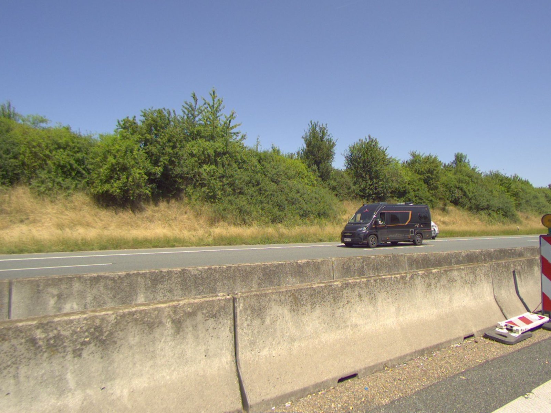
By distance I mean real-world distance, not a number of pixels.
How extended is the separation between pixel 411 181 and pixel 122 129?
33.6 metres

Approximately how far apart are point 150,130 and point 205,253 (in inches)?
642

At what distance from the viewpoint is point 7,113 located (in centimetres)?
2594

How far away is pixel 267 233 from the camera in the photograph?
23336 millimetres

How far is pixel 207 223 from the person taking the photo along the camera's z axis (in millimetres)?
25217

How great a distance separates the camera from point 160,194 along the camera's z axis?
87.4 ft

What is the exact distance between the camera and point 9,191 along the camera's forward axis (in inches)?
840

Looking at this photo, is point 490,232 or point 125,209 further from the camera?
point 490,232

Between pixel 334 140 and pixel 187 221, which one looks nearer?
pixel 187 221

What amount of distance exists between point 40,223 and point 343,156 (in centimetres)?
3142

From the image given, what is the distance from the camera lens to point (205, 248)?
17363 millimetres

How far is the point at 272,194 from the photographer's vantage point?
28.1 meters

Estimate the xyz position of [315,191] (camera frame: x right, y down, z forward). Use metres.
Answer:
(3.89, -1.38, 32.60)

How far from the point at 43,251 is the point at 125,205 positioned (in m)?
8.46

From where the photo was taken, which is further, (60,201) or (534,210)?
(534,210)

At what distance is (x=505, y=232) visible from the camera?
3594 cm

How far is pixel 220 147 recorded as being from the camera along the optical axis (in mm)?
28333

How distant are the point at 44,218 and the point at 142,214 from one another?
5.66m

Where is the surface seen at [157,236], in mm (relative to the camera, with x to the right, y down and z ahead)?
(-6838, 1671, 19764)

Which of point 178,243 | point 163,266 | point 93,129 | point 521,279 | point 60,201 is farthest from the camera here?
point 93,129

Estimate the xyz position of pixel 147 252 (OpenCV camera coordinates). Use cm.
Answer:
(-565, 196, 1509)

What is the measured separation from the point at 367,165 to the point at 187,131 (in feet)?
67.6

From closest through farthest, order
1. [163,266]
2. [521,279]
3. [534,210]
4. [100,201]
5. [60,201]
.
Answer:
1. [521,279]
2. [163,266]
3. [60,201]
4. [100,201]
5. [534,210]
